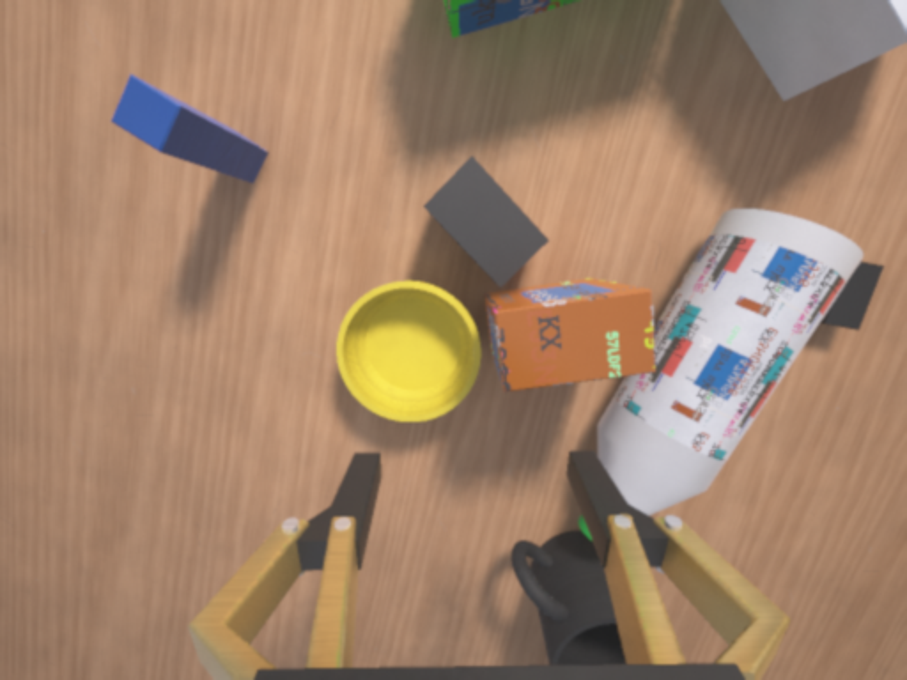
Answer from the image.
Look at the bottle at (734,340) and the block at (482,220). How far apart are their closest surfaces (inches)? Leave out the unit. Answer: 3.3
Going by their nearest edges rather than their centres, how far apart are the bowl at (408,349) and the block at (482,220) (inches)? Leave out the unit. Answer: 0.9
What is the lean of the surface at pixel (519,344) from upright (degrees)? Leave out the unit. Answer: 90
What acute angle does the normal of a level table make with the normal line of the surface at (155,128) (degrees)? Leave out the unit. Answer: 0
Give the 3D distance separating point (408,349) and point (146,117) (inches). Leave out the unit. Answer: 6.9
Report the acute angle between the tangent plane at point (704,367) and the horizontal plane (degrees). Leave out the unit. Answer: 33
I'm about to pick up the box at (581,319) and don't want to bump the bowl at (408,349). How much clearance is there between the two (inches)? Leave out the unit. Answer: 0.3
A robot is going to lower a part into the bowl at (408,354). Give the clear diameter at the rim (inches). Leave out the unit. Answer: 3.2
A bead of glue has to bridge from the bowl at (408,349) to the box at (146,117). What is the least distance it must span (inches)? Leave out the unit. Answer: 4.0
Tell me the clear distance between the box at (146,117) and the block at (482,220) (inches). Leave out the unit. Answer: 4.2
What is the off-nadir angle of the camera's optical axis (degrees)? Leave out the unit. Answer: 12
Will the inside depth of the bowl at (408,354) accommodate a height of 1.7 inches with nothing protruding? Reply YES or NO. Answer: NO
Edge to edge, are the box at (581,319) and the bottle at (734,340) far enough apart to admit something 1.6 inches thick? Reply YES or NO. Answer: NO
